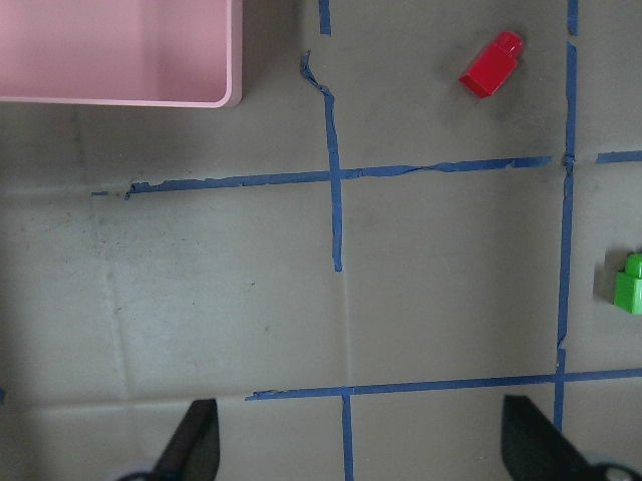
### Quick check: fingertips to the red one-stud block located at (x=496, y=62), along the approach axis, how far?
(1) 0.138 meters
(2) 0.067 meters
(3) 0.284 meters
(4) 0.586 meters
3

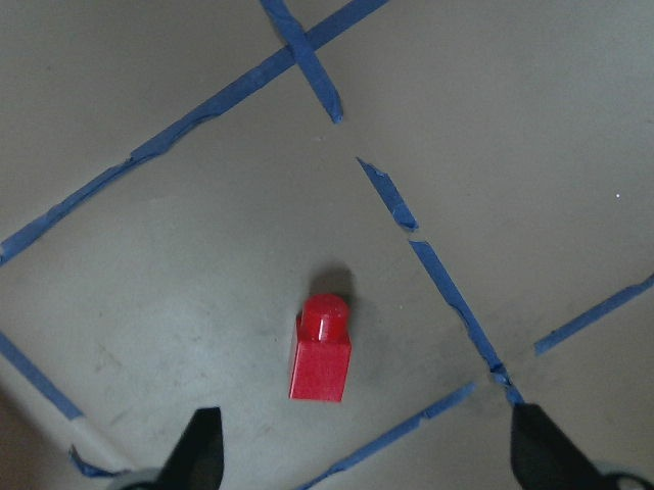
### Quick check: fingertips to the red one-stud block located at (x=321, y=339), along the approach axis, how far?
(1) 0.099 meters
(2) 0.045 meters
1

